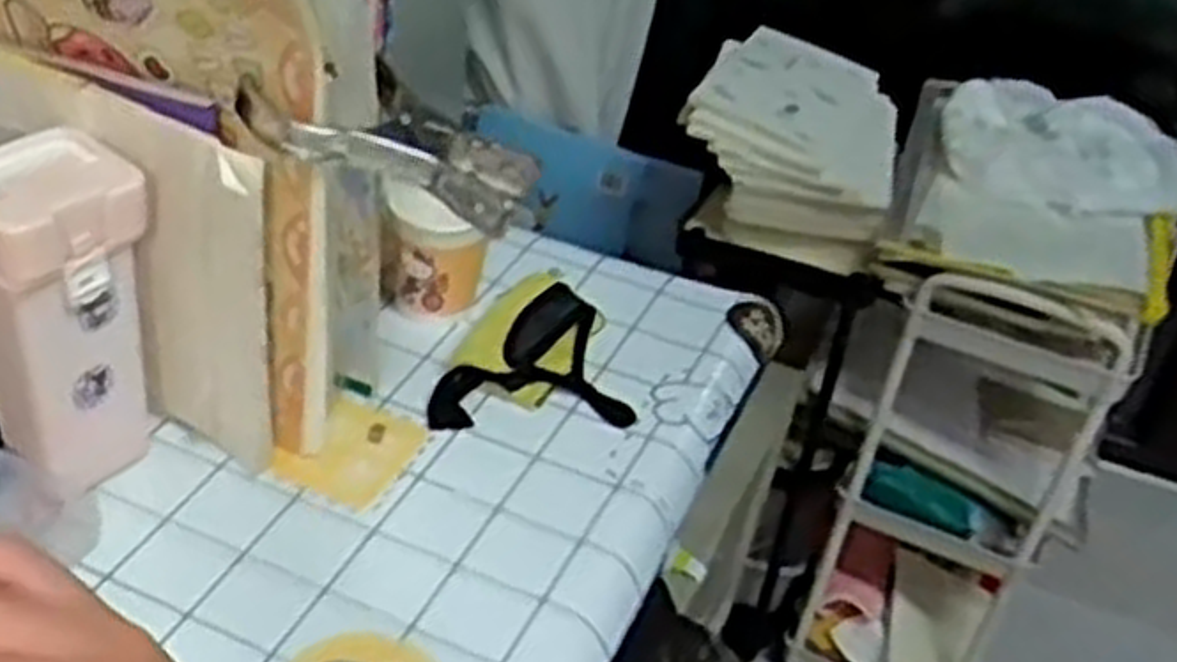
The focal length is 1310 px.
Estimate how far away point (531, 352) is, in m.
0.765
